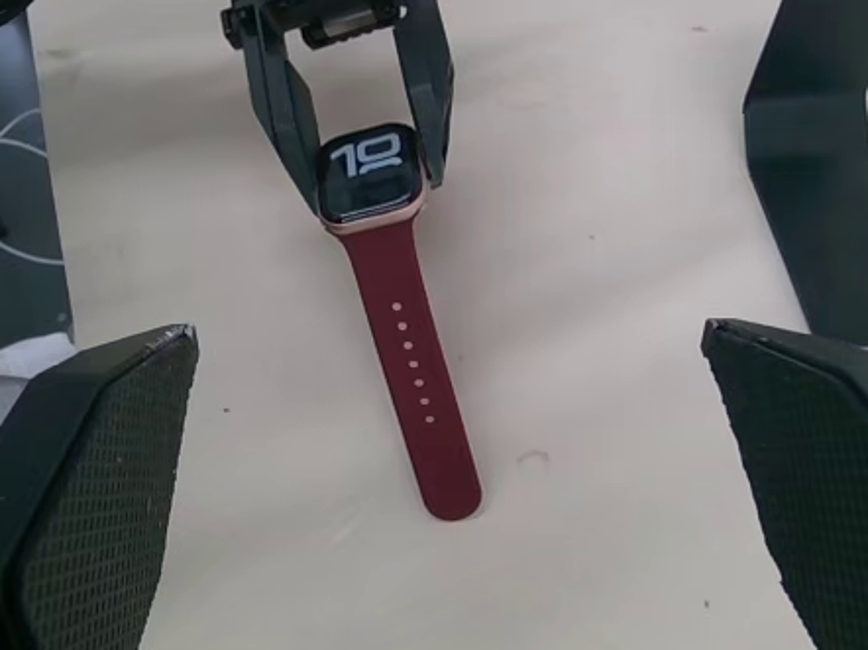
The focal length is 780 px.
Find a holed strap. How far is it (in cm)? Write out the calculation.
Position in the image: (409, 389)
Endpoints: (375, 228), (452, 521)
Size in the image = sqrt((452 - 375)^2 + (521 - 228)^2) = 303 px
Actual size: about 9.6 cm
Depth = focal length * actual size / size in the image = 780 * 9.6 / 303 = 24.7 cm
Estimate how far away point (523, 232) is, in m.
0.308
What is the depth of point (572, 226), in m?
0.308
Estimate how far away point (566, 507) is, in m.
0.243
